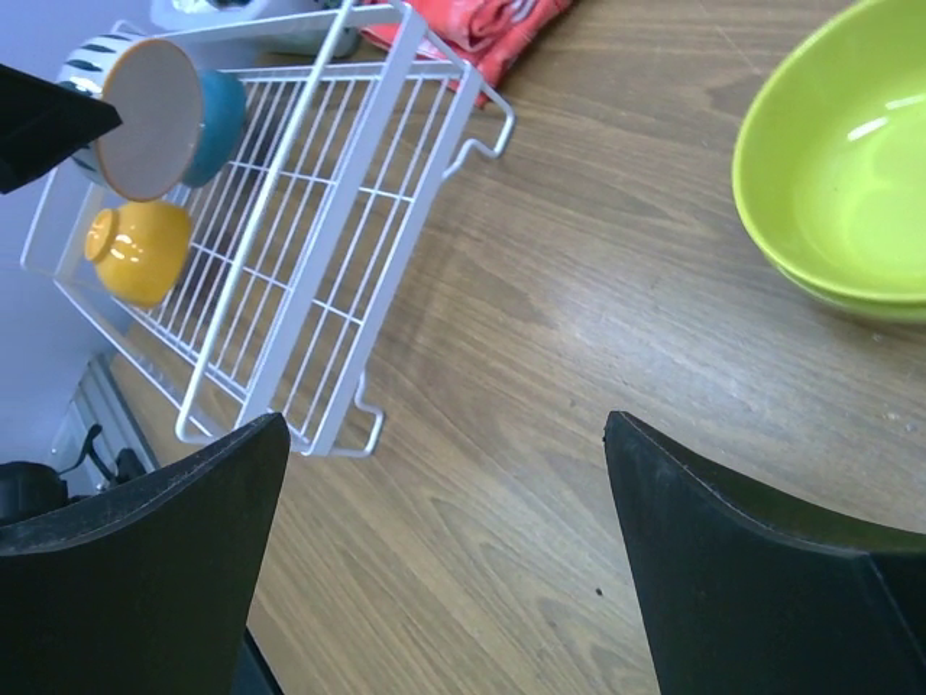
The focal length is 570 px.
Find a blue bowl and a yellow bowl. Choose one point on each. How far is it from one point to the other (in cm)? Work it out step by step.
Blue bowl: pixel (223, 93), depth ≈ 51.8 cm
Yellow bowl: pixel (136, 245), depth ≈ 51.2 cm
Gap across the image ≈ 16.0 cm
Depth gap = 51.8 − 51.2 = 0.6 cm
Total distance = √(gap across the image² + depth gap²) = √(16.0² + 0.6²) = 16.0 cm
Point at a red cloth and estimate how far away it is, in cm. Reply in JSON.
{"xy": [486, 32], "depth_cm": 35.6}
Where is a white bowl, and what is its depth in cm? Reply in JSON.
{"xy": [142, 76], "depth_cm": 36.4}
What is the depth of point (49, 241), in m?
0.64
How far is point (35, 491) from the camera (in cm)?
46.5
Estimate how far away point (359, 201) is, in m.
0.47
